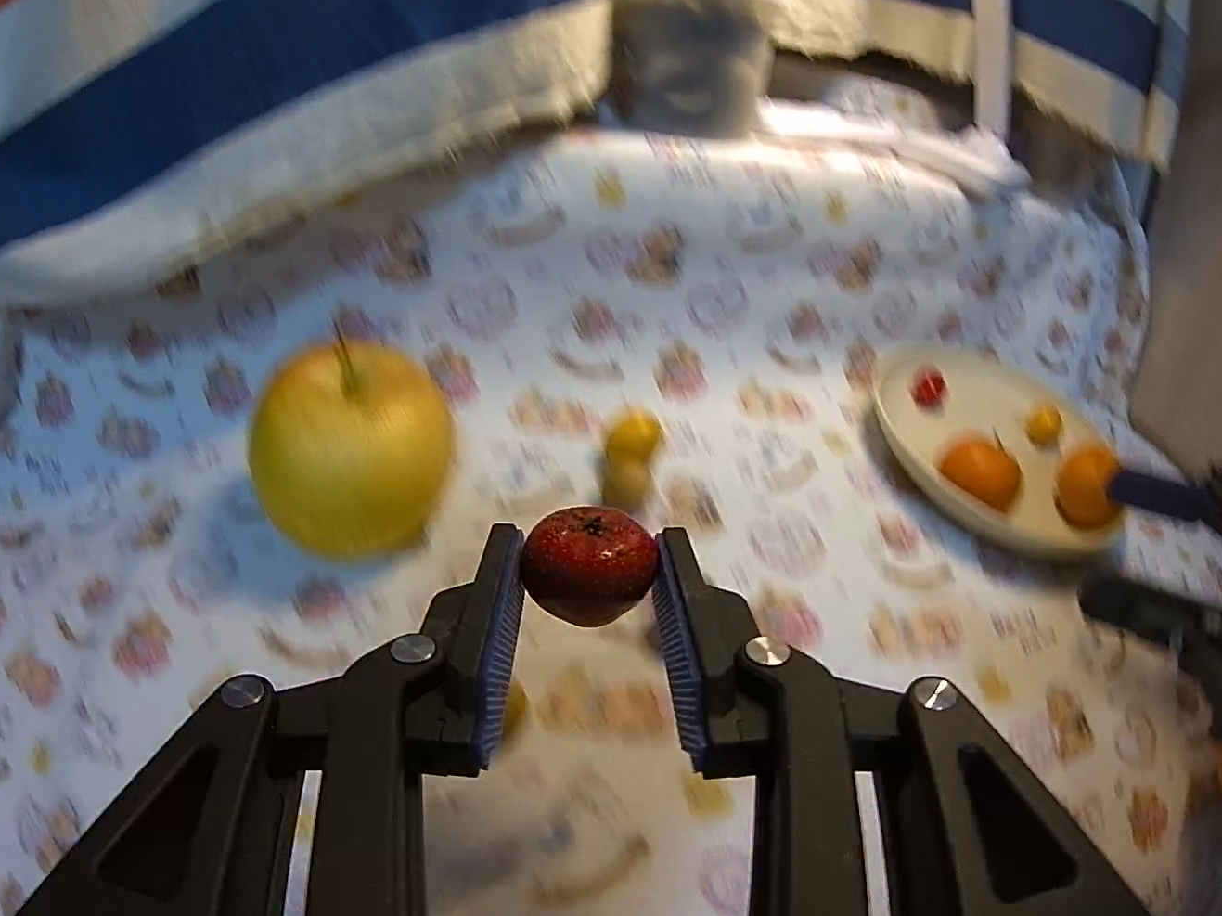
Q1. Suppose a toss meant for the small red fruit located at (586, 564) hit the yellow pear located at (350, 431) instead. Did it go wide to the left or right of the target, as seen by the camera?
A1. left

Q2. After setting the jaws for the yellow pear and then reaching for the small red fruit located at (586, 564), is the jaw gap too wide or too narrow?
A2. too wide

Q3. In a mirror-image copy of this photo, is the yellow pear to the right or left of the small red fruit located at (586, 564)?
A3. right

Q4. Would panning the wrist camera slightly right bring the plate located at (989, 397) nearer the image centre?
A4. yes

